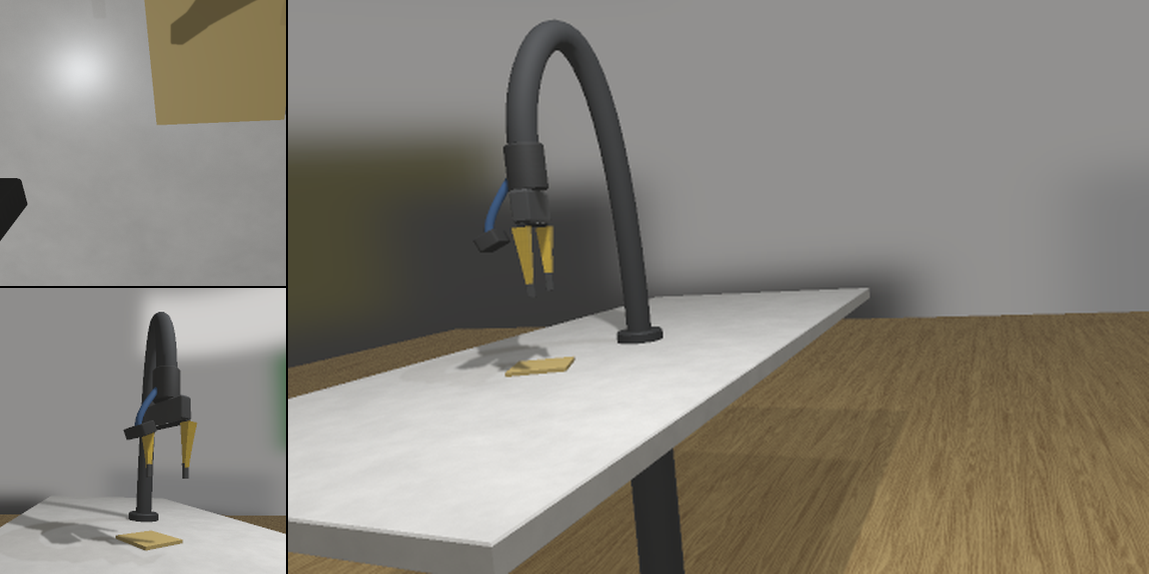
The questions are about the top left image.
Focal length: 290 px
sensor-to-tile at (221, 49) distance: 18.3 centimeters
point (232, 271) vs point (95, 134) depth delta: 5.9 centimeters
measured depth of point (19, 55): 21.2 centimeters
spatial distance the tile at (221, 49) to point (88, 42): 9.2 centimeters
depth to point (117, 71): 20.8 centimeters
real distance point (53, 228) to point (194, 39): 22.0 centimeters
